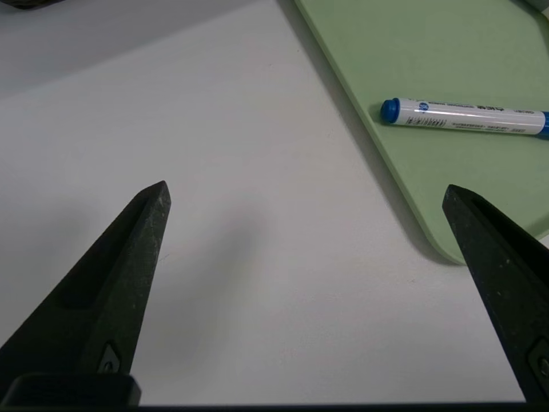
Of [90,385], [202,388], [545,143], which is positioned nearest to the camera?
[90,385]

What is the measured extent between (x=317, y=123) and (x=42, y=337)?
0.20m

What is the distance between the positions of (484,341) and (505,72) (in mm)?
183

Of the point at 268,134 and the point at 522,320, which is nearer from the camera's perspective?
the point at 522,320

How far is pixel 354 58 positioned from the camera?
0.812 feet

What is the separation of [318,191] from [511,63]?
0.562 ft

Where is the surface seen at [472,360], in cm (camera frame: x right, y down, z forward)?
(12.0, 9.4, 21.9)

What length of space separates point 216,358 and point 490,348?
6.51 inches

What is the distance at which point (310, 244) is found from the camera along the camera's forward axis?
8.80 inches

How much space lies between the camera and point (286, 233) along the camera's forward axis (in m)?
0.22

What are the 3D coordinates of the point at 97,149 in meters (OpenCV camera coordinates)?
(-0.106, -0.034, 0.222)

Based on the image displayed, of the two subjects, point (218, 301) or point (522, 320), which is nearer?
point (522, 320)

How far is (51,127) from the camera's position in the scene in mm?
222

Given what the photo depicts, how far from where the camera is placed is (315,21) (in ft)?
0.82

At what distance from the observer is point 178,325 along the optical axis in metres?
0.21

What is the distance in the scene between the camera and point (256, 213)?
224mm

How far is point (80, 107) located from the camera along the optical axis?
226 millimetres

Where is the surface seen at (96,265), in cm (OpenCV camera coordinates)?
(-4.1, 1.4, 8.5)

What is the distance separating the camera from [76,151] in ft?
0.72

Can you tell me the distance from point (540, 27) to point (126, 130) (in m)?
0.30

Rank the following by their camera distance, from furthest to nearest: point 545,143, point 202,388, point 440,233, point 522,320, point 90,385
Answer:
point 545,143 → point 440,233 → point 202,388 → point 522,320 → point 90,385

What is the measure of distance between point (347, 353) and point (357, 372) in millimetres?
12

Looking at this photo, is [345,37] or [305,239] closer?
[305,239]
